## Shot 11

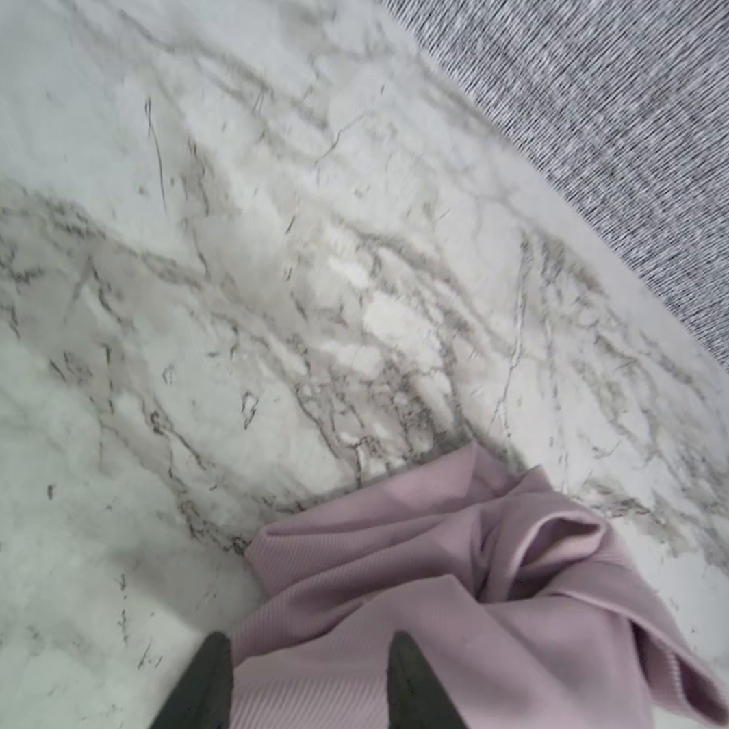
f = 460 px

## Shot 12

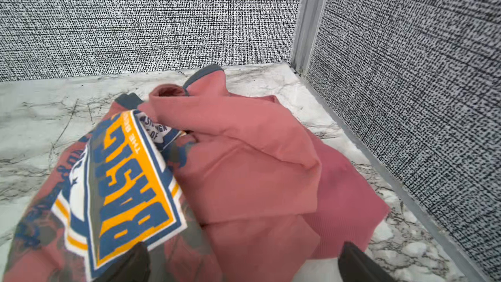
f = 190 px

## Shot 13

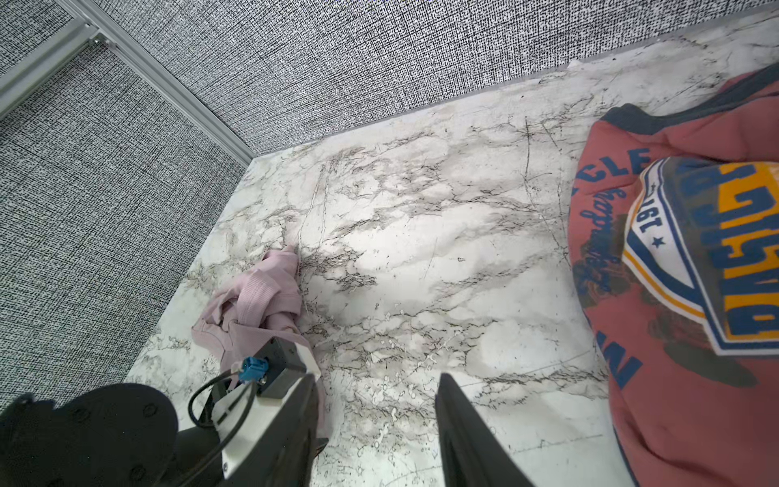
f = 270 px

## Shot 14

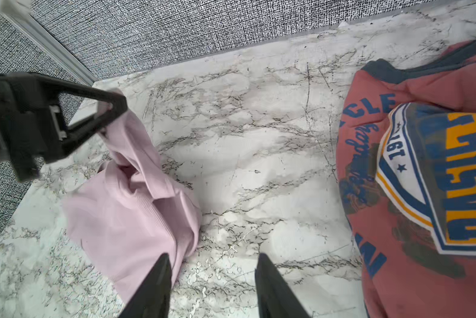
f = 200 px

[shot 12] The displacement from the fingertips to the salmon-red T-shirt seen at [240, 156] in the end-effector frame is 0.3 cm left, 0.8 cm up and 7.4 cm forward.
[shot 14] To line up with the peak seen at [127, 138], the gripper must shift left.
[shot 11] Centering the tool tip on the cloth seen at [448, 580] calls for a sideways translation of 5.3 cm right.
